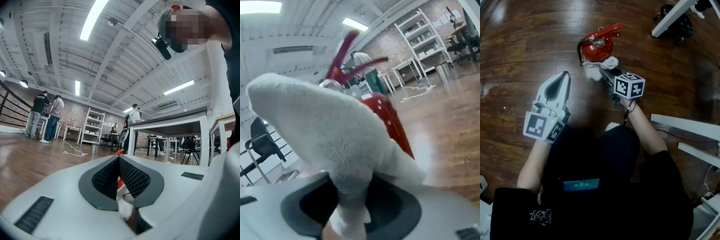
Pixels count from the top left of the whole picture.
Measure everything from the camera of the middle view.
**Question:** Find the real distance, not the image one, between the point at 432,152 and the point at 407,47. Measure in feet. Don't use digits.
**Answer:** Fourteen feet.

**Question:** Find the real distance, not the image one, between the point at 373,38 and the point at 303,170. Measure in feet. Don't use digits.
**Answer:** Sixteen feet.

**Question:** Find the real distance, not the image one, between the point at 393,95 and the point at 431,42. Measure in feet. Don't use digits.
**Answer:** Eight feet.

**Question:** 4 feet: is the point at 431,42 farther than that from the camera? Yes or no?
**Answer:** Yes.

